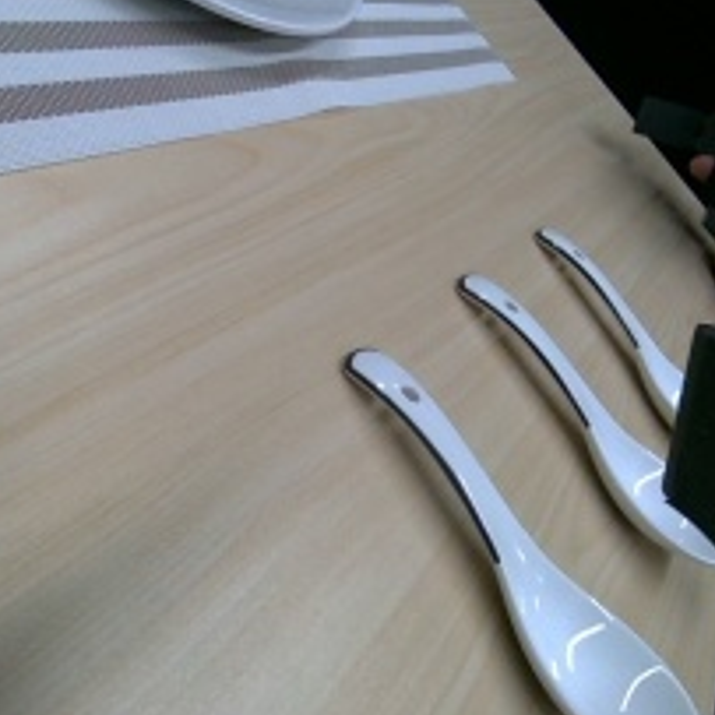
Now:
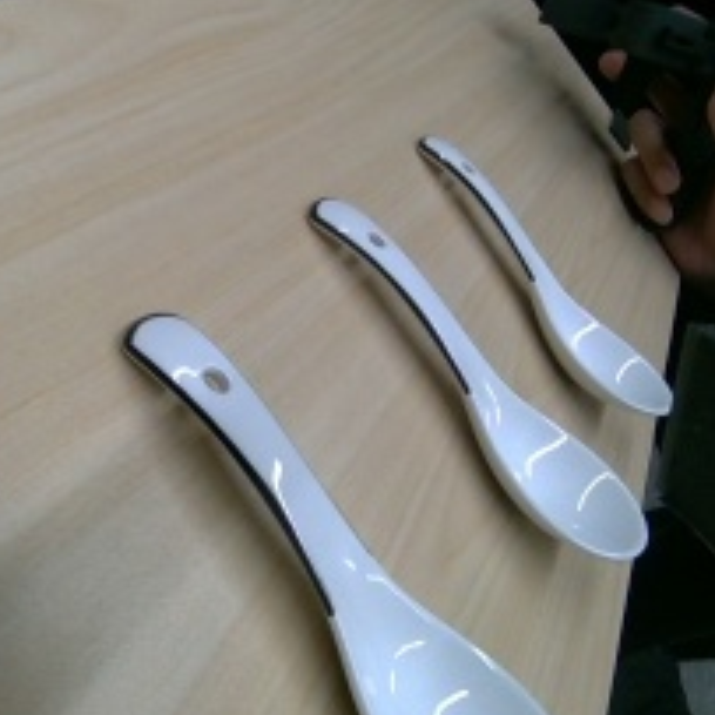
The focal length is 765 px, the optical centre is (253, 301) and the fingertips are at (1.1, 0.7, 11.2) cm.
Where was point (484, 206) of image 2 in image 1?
[592, 284]
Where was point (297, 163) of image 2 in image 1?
[447, 247]
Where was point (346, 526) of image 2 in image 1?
[505, 504]
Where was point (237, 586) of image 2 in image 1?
[428, 540]
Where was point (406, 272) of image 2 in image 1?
[534, 331]
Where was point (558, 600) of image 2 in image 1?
[670, 603]
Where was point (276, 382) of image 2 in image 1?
[447, 401]
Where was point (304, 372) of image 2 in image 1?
[463, 399]
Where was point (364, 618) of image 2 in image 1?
[520, 568]
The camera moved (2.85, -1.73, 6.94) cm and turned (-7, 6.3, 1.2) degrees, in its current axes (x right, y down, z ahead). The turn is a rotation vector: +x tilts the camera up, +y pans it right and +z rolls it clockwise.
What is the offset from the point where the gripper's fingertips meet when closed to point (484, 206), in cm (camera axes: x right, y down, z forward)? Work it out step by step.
In image 1: (592, 284)
Lens distortion: small, but the parallax is too slight for a reliable depth
Estimated depth ≈ 28.6 cm
Right of the camera = (x − centre x) × depth ÷ focal length = (484 − 253) × 28.6 ÷ 765 = 8.6 cm
Down from the camera = (y − centre y) × depth ÷ focal length = (206 − 301) × 28.6 ÷ 765 = -3.6 cm
Offset = (right, down, depth) − fingertips = (8.6, -3.6, 28.6) − (1.1, 0.7, 11.2) = (7.5, -4.3, 17.4) cm
If I closed now, would that point be between the fingertips? no
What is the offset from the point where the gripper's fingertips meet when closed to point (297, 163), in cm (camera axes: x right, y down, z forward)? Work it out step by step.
In image 1: (447, 247)
Lens distortion: small
Without the rotation = (447, 247) rotated by (7, -6.3, -1.2) degrees = (360, 151)
Parallax in x = 360 − 297 = 63 px
Pixels from centre = 360 − 253 = 107 px
Depth = (focal length × move right − pixels from centre × move ahead) ÷ parallax = (765 × 2.85 − 107 × 6.94) ÷ 63 = (2180.25 − 742.58) ÷ 63 = 1437.67 ÷ 63 = 22.8 cm
Right of the camera = (x − centre x) × depth ÷ focal length = (297 − 253) × 22.8 ÷ 765 = 1.3 cm
Down from the camera = (y − centre y) × depth ÷ focal length = (163 − 301) × 22.8 ÷ 765 = -4.1 cm
Offset = (right, down, depth) − fingertips = (1.3, -4.1, 22.8) − (1.1, 0.7, 11.2) = (0.2, -4.8, 11.6) cm
If I closed now, would that point be between the fingertips? no
